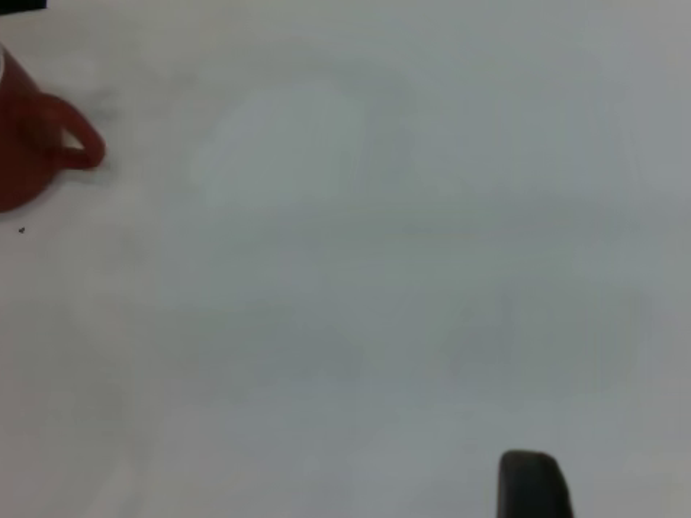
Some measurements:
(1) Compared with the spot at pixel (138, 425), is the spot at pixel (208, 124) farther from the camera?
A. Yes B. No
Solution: A
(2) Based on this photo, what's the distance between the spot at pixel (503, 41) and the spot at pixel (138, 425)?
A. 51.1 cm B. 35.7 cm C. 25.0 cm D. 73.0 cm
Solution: B
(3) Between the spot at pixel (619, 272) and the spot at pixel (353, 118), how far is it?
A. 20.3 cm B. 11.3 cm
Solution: A
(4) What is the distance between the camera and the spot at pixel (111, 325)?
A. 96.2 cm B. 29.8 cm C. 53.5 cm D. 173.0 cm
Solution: C
